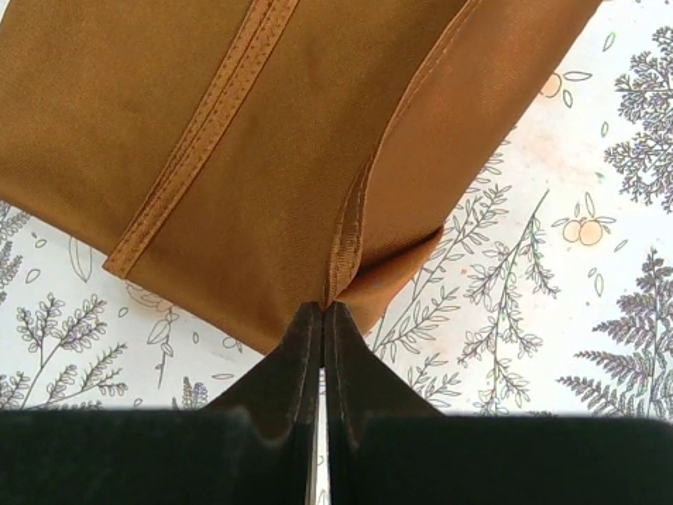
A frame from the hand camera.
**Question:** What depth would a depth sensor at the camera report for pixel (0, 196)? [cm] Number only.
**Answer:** 20.1

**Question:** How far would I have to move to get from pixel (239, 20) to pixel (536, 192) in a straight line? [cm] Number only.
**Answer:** 13.0

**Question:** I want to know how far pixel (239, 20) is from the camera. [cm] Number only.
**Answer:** 19.8

